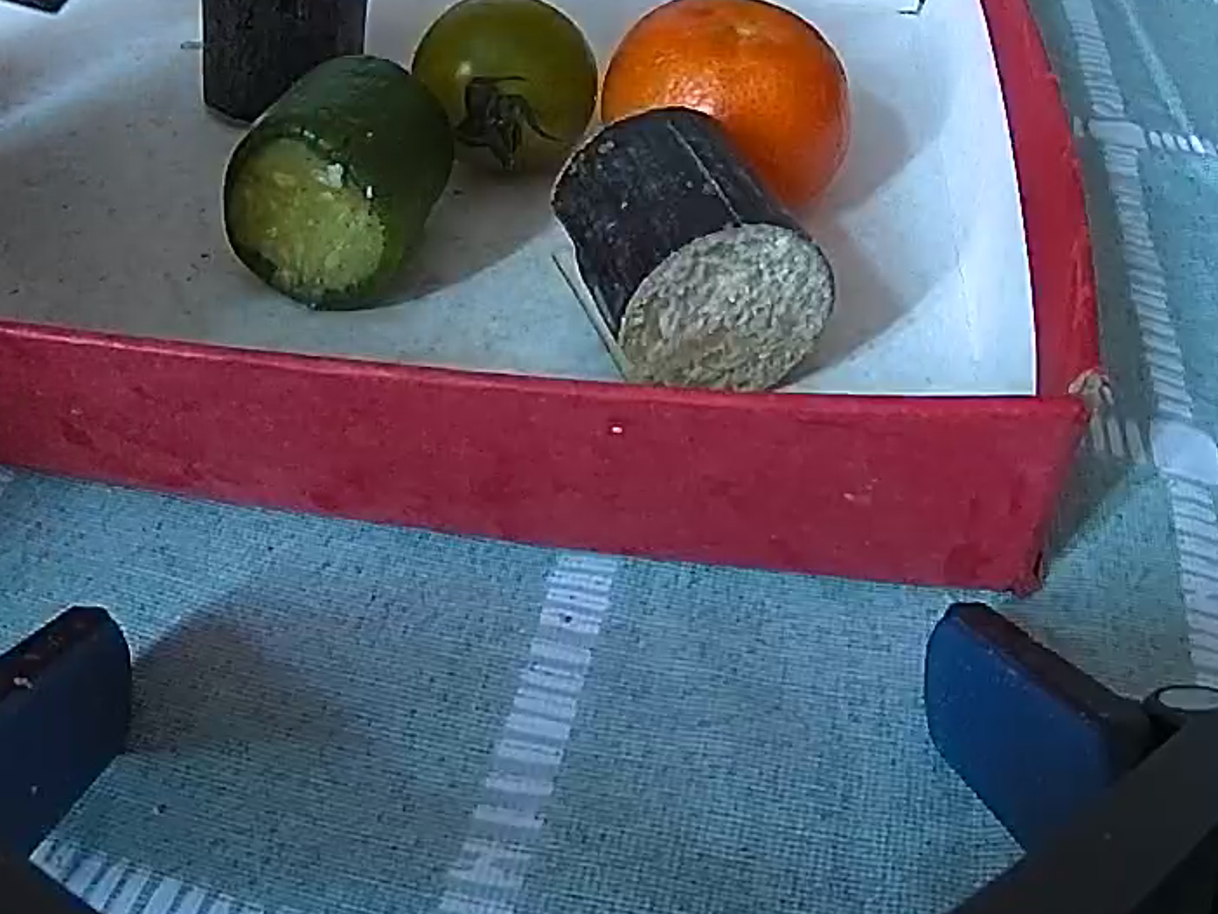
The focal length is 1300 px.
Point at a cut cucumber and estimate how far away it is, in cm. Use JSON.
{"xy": [344, 165], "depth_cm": 20.3}
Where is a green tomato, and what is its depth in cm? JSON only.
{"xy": [508, 63], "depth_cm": 23.1}
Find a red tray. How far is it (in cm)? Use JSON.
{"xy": [798, 478], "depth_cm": 15.5}
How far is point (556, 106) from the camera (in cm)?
23.3
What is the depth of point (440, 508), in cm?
17.0
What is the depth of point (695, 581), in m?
0.172
